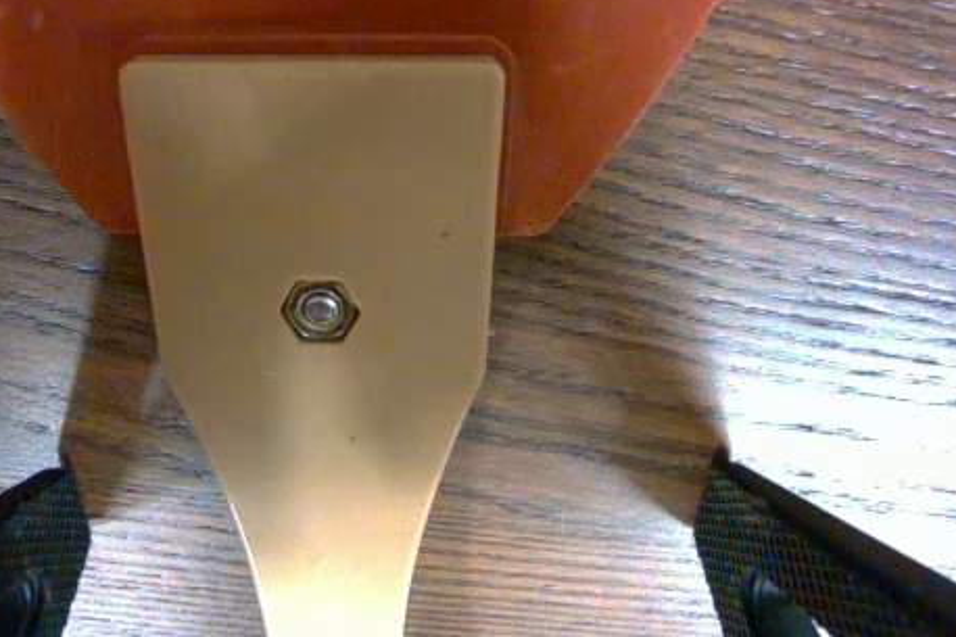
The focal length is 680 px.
In which direction and by how much should the end effector translate sideways to align with the close beige-handled orange scraper?
Left: 0.005 metres
Should the gripper go up or down in the onboard camera view so it's aimed squarely at the close beige-handled orange scraper?
1: down 2: up
2
Let me know the depth of the close beige-handled orange scraper.
1: 0.014 metres 2: 0.060 metres 3: 0.028 metres 4: 0.006 metres
2
